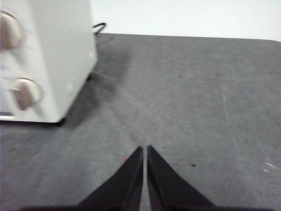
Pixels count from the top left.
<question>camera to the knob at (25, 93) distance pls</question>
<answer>The knob at (25, 93) is at a depth of 233 millimeters.</answer>
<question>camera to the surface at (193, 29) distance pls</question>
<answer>The surface at (193, 29) is at a depth of 659 millimeters.</answer>
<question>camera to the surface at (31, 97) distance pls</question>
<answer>The surface at (31, 97) is at a depth of 244 millimeters.</answer>
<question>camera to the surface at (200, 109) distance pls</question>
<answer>The surface at (200, 109) is at a depth of 350 millimeters.</answer>
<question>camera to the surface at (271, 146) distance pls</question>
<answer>The surface at (271, 146) is at a depth of 284 millimeters.</answer>
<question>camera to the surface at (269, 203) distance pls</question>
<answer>The surface at (269, 203) is at a depth of 216 millimeters.</answer>
